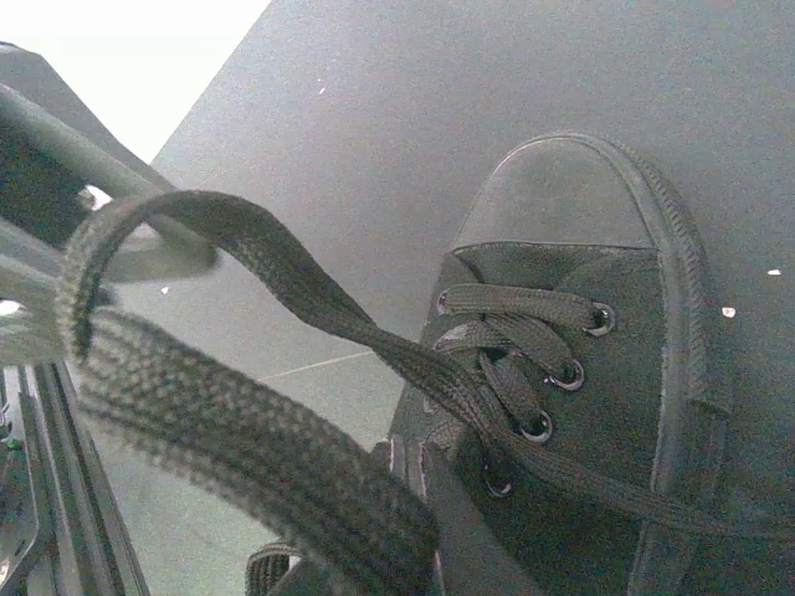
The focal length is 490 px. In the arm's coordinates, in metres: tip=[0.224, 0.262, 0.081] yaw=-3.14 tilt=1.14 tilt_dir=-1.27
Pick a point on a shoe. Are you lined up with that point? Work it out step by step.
Shoe: at (559, 373)
Where the gripper would land, going straight down: (406, 468)
Error right in the image: about 0.025 m
Error up in the image: about 0.029 m
Image right, in the arm's axes = (cos(yaw), sin(yaw)) = (cos(-3.14), sin(-3.14)) = (-1.000, -0.002)
Image up, in the arm's axes = (-sin(yaw), cos(yaw)) = (0.002, -1.000)
Move = error right * image right + error up * image up = 0.025 * (-1.000, -0.002) + 0.029 * (0.002, -1.000) = (-0.025, -0.029) m
Goal = tip + move = (0.224, 0.262) + (-0.025, -0.029) = (0.199, 0.233) m
Distance to move = sqrt((-0.025)^2 + (-0.029)^2) = 0.038 m
Lined up (within 0.02 m)? 0.038 >= 0.02, so no
